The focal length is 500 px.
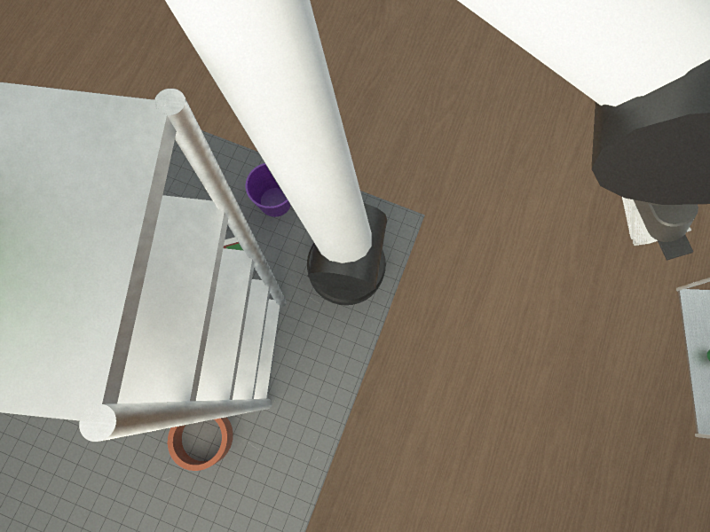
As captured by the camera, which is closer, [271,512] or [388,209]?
[271,512]

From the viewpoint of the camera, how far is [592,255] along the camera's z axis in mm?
1926

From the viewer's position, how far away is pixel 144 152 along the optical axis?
27.7 cm

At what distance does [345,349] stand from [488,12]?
70.1 centimetres

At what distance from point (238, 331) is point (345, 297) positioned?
329 millimetres

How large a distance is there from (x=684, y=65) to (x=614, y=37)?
1.65 inches

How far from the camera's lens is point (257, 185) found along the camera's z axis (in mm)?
908

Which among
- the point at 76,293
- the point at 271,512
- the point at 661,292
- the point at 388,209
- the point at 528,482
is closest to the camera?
the point at 76,293

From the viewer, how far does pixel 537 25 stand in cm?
23.0

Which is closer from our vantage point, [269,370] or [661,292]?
[269,370]

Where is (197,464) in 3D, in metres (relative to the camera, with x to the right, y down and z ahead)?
(-0.247, 0.311, 0.787)

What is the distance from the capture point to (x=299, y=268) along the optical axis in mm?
911

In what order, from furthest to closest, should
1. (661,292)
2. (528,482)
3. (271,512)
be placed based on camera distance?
1. (661,292)
2. (528,482)
3. (271,512)

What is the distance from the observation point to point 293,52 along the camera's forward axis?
320 millimetres

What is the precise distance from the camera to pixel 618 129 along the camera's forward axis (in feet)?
0.879

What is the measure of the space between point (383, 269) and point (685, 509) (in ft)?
5.211

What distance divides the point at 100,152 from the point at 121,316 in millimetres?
94

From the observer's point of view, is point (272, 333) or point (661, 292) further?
point (661, 292)

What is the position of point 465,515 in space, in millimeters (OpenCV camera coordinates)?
(369, 835, 1676)

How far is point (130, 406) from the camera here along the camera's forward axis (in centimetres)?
26.6

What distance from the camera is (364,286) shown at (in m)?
0.775

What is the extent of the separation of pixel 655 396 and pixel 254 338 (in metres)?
1.680

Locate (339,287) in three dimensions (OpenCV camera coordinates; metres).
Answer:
(-0.025, 0.035, 0.813)
